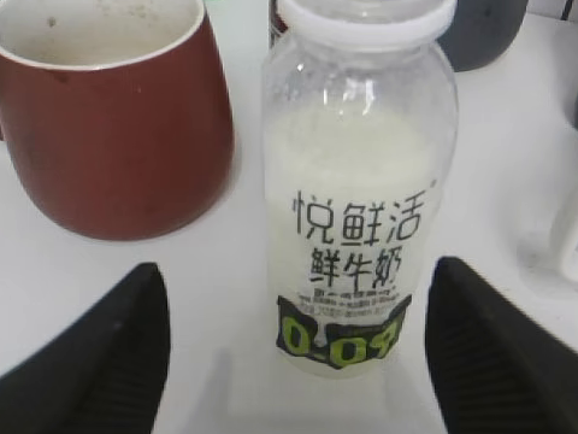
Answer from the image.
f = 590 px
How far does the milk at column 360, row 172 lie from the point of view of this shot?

13.7 centimetres

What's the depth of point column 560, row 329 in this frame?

21.5 centimetres

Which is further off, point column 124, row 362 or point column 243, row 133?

Point column 243, row 133

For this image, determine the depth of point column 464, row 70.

33.6 centimetres

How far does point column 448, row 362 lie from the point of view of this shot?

11.1 centimetres

